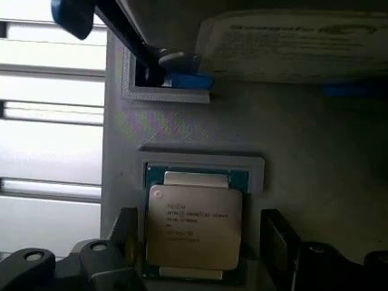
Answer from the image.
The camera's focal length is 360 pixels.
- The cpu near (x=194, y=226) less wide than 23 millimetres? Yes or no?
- No.
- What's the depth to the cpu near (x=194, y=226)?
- The depth is 154 millimetres.
